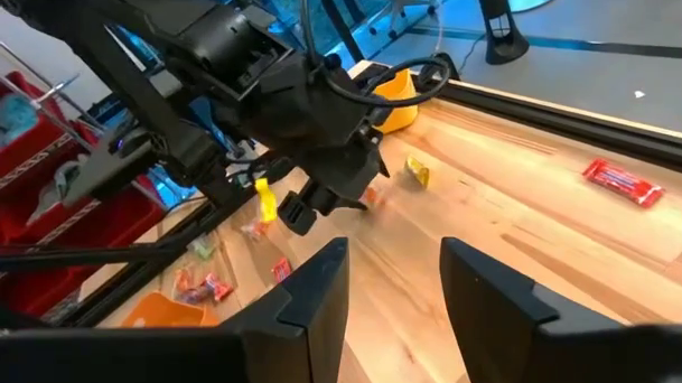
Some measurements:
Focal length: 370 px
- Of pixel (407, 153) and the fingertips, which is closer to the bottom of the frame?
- The fingertips
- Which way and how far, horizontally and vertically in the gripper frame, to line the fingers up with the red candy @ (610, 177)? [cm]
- Right: 21.5 cm / down: 5.1 cm
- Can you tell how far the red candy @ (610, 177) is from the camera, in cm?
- 33.5 cm
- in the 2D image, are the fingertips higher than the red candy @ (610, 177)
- No
